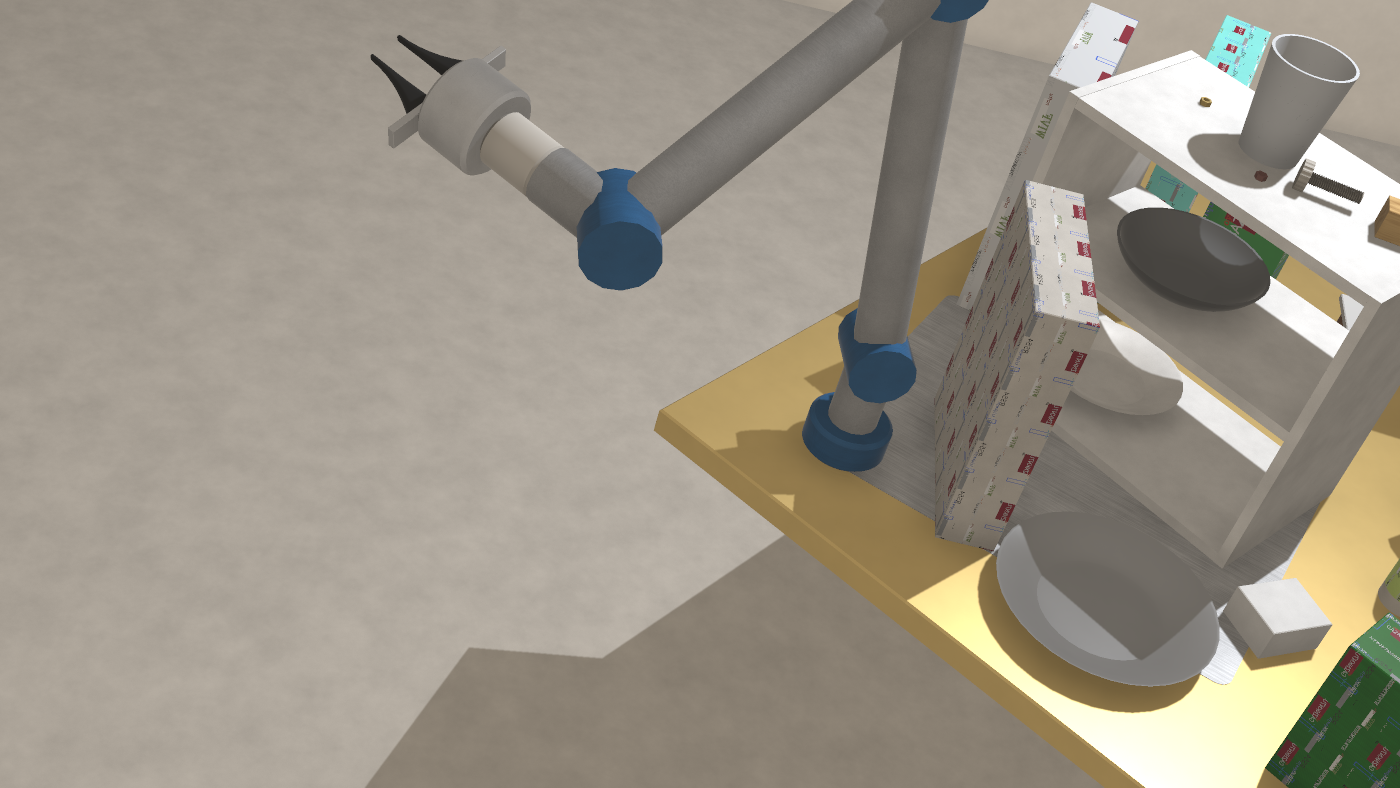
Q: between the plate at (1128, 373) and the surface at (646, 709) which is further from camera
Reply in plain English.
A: Given the plate at (1128, 373) and the surface at (646, 709), the farther one from the lens is the surface at (646, 709).
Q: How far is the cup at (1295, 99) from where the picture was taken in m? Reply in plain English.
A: The cup at (1295, 99) lies at roughly 1.5 meters from the camera.
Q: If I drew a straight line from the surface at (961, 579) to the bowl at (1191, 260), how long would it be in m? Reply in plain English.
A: The actual distance between the surface at (961, 579) and the bowl at (1191, 260) is close to 0.4 meters.
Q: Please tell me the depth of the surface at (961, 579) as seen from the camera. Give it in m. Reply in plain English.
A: Seen from the camera, the surface at (961, 579) lies at a depth of 1.6 meters.
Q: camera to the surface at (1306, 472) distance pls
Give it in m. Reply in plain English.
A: The estimated depth of the surface at (1306, 472) from the camera is 1.6 meters.
